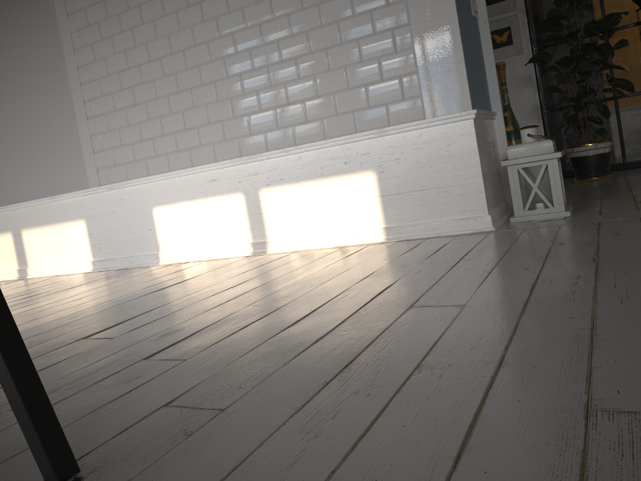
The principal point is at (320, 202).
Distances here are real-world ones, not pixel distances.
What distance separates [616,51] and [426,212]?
3.11m

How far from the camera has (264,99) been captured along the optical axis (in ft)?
10.5

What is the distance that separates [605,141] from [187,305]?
3536mm

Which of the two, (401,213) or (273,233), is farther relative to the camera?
(273,233)

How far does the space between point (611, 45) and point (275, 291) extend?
12.2 feet

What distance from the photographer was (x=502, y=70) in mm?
4874

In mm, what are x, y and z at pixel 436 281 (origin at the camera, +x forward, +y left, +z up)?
(1827, -383, -260)

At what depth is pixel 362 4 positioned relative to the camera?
2857 millimetres

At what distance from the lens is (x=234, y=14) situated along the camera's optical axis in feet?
10.6

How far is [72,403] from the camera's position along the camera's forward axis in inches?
49.3

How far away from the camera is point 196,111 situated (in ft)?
11.3

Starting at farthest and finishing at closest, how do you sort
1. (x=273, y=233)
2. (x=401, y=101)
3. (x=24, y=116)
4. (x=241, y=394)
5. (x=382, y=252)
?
(x=24, y=116), (x=273, y=233), (x=401, y=101), (x=382, y=252), (x=241, y=394)

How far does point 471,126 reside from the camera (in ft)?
8.89

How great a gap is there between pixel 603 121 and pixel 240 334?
444 centimetres

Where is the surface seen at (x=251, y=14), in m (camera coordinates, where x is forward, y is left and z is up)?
(3.17, 0.40, 1.07)

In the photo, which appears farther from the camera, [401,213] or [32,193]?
[32,193]

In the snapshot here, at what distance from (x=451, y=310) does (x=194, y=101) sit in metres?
2.44

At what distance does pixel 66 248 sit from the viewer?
4180 millimetres

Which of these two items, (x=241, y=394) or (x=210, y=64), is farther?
(x=210, y=64)

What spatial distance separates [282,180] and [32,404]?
7.97 feet

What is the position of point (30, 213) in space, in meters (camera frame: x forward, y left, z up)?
(4.32, 2.26, -0.09)

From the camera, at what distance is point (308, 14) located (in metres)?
3.01

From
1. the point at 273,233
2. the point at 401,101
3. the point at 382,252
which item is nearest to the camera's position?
the point at 382,252
